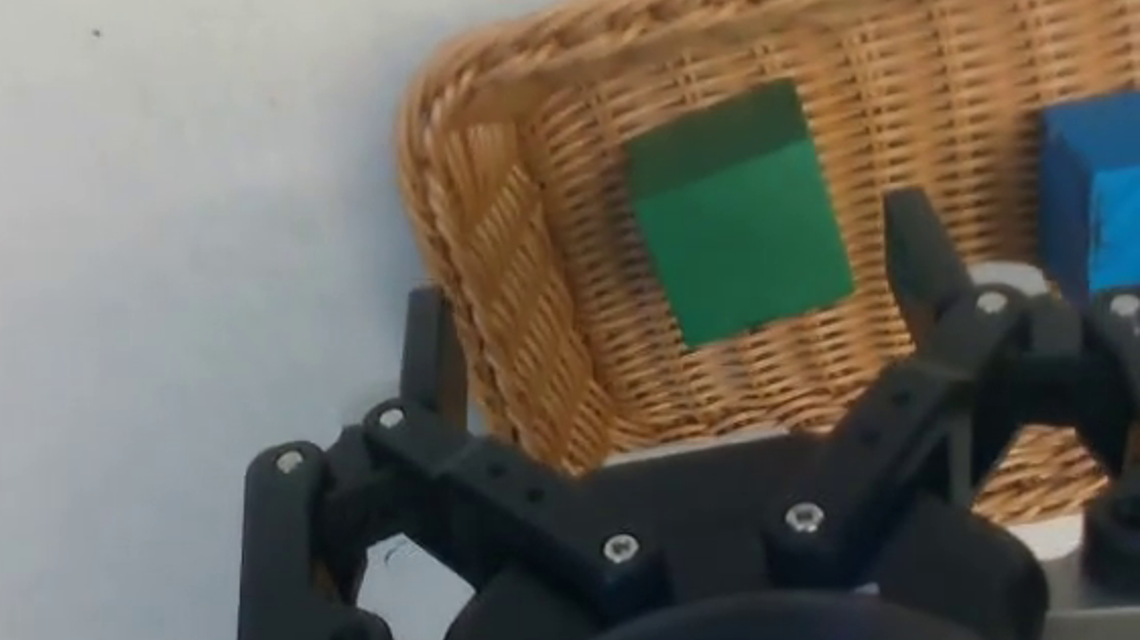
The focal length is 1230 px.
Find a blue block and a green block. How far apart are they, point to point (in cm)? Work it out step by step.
Blue block: pixel (1096, 187), depth ≈ 32.7 cm
Green block: pixel (738, 210), depth ≈ 33.0 cm
Gap across the image ≈ 9.3 cm
Depth gap = 33.0 - 32.7 = 0.3 cm
Distance = √(gap across the image² + depth gap²) = √(9.3² + 0.3²) = 9.3 cm
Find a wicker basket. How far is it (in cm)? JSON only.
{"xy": [472, 269], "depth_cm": 35.3}
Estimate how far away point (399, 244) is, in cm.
41.7
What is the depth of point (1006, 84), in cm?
36.3
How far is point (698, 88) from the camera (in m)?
0.37
